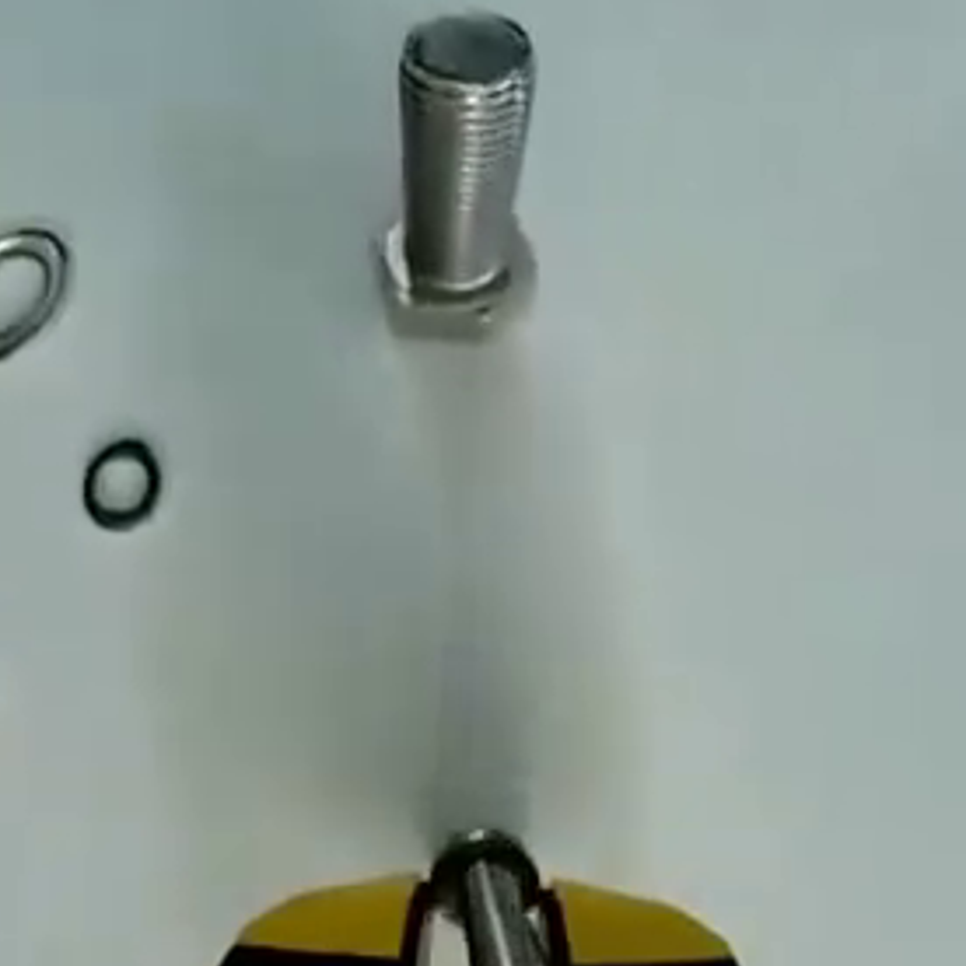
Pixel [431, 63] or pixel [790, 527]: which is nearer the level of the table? Pixel [790, 527]
